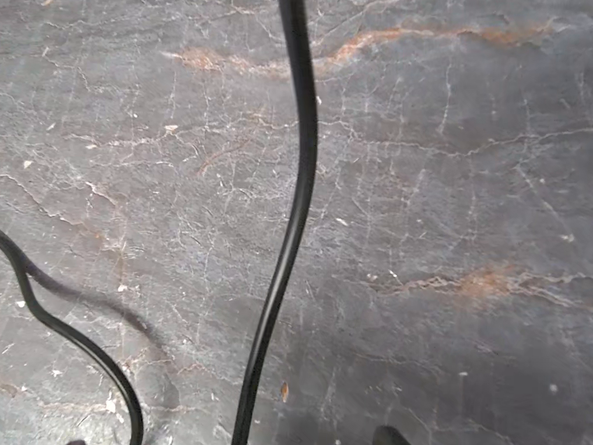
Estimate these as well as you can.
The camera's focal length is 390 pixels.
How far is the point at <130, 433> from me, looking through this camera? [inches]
5.9

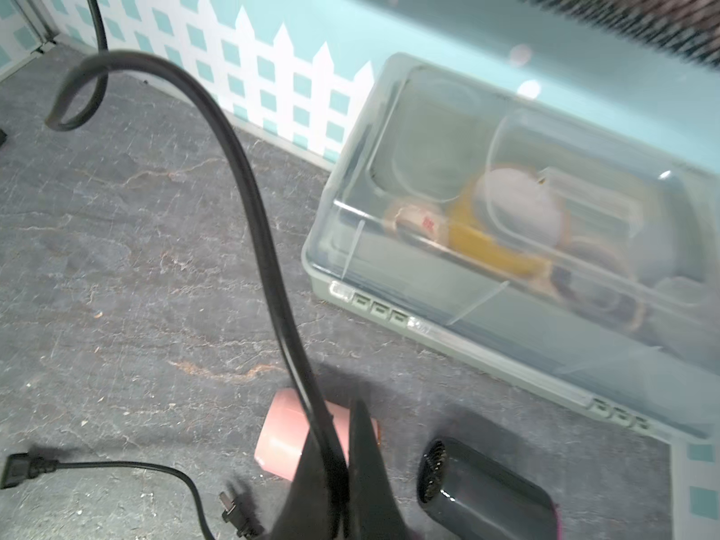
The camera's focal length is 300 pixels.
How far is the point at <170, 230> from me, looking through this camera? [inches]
15.9

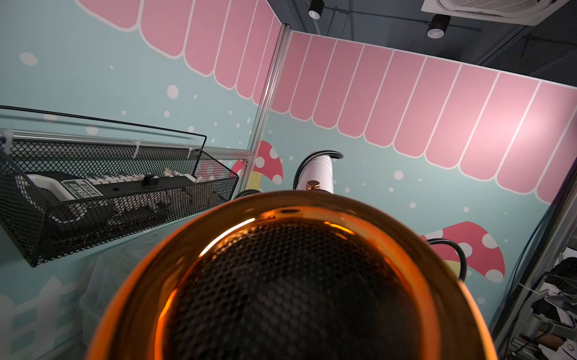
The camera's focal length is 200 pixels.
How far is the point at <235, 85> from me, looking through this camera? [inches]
27.4

